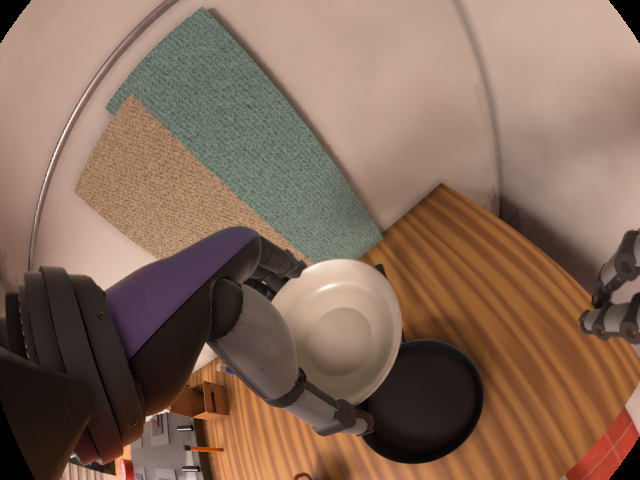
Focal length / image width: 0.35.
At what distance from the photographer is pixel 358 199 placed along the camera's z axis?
1.812 ft

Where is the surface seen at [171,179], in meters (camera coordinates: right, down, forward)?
(-0.295, -0.120, 0.371)

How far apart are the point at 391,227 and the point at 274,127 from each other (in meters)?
0.447

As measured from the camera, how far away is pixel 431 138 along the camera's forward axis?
54.0 centimetres

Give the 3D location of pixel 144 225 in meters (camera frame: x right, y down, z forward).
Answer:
(-0.387, -0.032, 0.394)

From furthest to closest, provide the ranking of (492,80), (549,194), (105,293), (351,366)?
(549,194) > (492,80) > (351,366) > (105,293)

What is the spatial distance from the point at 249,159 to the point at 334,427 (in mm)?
439

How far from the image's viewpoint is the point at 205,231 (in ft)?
1.509

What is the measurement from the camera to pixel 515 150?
56.5 cm

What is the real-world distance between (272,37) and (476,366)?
0.752 meters

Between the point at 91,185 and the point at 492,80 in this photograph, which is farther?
the point at 492,80

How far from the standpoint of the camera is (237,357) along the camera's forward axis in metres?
0.114

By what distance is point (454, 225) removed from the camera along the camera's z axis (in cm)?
53.9

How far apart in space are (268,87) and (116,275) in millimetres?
606

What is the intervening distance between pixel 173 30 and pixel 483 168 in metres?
1.009

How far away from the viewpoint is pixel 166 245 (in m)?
0.440

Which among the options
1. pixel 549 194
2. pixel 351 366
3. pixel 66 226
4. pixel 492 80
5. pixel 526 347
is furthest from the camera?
pixel 549 194

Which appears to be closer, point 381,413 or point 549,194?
point 381,413

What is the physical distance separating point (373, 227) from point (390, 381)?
1.323 ft

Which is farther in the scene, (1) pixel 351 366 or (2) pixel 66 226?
(2) pixel 66 226

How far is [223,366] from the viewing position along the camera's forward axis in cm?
50.7

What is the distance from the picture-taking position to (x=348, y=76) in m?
0.389

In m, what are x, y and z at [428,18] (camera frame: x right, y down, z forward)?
(0.276, -0.564, 0.327)
